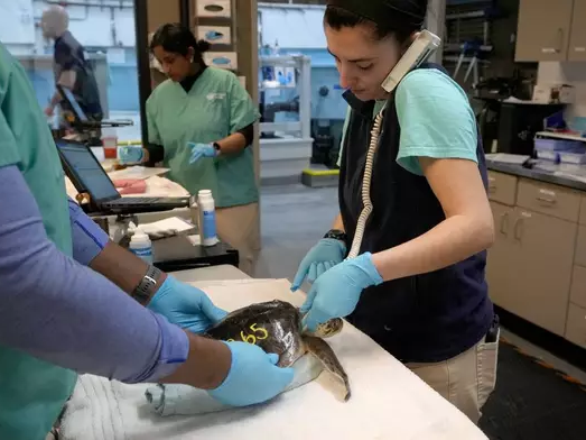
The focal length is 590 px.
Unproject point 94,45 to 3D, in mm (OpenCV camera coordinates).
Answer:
(-1490, -1309, 4369)

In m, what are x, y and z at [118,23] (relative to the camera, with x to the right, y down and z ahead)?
(-1.43, -1.61, 4.77)

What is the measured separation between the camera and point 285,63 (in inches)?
262

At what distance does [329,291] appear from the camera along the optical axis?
109 centimetres

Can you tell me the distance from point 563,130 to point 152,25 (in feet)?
8.87

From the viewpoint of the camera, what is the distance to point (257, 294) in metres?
1.49

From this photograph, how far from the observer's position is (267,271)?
4137 mm

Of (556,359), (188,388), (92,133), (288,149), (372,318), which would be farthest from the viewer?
(288,149)

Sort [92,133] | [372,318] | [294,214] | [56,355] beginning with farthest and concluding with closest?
[294,214] > [92,133] > [372,318] > [56,355]

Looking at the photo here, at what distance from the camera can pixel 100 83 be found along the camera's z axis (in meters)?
4.35

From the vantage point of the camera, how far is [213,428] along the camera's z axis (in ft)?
3.10

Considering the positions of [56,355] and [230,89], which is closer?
[56,355]

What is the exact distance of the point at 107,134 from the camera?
366 centimetres

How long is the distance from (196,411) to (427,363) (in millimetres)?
522

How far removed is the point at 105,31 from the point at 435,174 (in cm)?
446

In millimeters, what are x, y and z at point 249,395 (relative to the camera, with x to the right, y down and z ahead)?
(-70, 280, 934)

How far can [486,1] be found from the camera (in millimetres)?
4059

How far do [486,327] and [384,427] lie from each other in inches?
17.6

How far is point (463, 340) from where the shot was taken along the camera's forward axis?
124cm

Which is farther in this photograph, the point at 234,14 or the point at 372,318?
the point at 234,14

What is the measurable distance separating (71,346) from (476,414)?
38.9 inches

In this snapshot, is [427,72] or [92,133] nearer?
[427,72]

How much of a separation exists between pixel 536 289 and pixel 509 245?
10.9 inches
